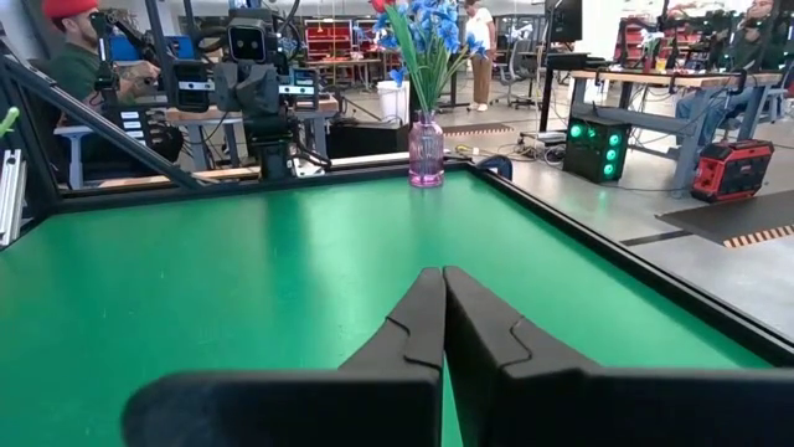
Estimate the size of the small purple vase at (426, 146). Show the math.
Real size ≈ 13.0 cm
Edge pixels: (426, 113), (426, 186)
Size in the image = 186 - 113 = 73 px
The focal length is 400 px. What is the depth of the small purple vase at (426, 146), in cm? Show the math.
Depth = focal length * real size / size in the image = 400 * 13.0 / 73 = 71.2 cm
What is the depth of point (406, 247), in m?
0.537
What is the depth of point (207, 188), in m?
0.731
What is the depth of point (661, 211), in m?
2.797
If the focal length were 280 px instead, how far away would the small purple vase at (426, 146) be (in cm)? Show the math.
Depth = focal length * real size / size in the image = 280 * 13.0 / 73 = 49.9 cm
